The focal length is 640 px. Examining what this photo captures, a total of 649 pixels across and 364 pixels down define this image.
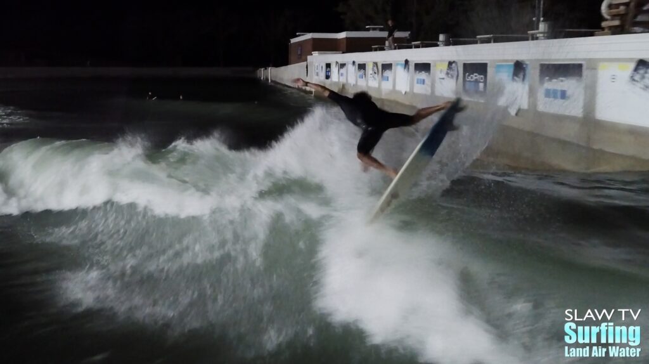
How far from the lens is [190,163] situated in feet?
34.8

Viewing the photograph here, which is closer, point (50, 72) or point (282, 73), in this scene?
point (282, 73)

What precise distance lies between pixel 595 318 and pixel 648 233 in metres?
3.05

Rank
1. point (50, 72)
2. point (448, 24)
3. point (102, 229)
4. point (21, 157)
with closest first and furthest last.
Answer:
1. point (102, 229)
2. point (21, 157)
3. point (448, 24)
4. point (50, 72)

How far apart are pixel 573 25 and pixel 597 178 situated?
1077 inches

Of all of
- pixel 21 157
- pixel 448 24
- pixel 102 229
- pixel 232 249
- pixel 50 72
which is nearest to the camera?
pixel 232 249

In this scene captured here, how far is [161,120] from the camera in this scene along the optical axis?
2703 cm

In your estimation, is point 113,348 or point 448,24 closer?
point 113,348

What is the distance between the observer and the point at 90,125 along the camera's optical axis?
2523 cm

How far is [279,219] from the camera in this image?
25.6 ft

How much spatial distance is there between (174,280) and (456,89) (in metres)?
11.1

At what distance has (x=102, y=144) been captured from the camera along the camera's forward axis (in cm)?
1265

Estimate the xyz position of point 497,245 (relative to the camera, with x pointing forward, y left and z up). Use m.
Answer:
(7.05, -1.92, -0.70)

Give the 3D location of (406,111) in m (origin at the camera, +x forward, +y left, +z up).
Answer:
(20.56, -2.65, 2.29)

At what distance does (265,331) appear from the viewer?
5570 millimetres

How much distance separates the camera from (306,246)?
7.12 m

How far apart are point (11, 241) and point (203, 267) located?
3.19 meters

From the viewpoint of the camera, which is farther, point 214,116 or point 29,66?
point 29,66

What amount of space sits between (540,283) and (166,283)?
3731 millimetres

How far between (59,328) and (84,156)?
6193 mm

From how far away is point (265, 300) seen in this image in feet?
20.0

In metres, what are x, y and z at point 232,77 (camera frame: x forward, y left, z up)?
(72.12, 10.39, 11.90)

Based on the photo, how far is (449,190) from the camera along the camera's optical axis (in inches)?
391
